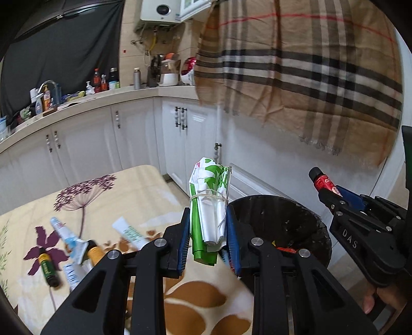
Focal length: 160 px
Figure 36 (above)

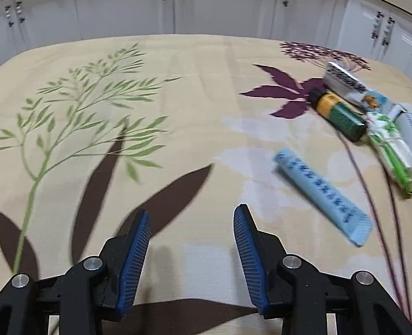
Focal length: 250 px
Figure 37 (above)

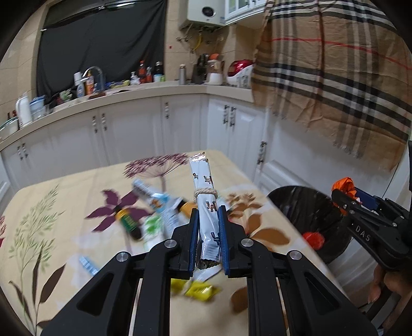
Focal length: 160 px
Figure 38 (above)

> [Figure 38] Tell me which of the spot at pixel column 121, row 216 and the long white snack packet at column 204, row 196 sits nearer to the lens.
The long white snack packet at column 204, row 196.
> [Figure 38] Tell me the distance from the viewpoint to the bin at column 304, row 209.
0.43 m.
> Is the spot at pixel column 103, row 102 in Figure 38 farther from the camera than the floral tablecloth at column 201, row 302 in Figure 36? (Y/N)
Y.
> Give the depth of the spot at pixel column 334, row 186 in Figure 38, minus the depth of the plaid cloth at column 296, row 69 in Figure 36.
-0.09 m.
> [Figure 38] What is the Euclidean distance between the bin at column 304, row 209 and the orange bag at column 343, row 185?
0.32 m.
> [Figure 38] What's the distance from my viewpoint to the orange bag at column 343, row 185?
0.16 m.
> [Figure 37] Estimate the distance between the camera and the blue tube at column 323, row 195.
0.15 m.
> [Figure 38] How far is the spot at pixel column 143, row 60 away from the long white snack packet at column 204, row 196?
1.66 m.
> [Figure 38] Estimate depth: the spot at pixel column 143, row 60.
1.17 m.
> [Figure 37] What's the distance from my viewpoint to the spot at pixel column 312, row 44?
1.03 m.
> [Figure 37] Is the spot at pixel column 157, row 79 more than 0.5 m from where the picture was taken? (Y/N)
N.
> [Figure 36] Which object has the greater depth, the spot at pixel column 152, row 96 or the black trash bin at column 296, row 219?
The spot at pixel column 152, row 96.
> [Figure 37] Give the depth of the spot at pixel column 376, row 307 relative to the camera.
0.06 m.
